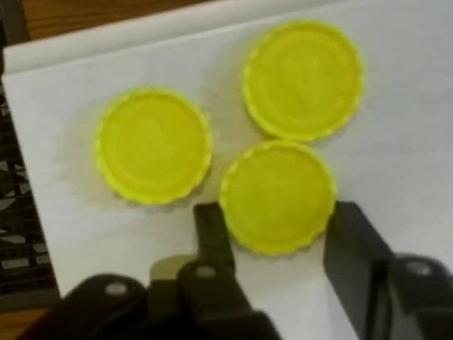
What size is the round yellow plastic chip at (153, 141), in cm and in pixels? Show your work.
Physical span ≈ 3.2 cm
Edge pixels: (153, 87), (153, 204)
Apparent span = 204 − 87 = 117 px
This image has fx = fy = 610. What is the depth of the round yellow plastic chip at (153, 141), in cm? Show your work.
Distance = focal length × physical span / apparent span = 610 × 3.2 / 117 = 16.7 cm
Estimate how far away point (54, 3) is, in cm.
77.7
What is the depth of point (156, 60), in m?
0.165
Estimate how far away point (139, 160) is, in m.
0.167
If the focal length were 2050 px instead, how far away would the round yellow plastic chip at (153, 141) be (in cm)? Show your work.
Distance = focal length × physical span / apparent span = 2050 × 3.2 / 117 = 56.1 cm
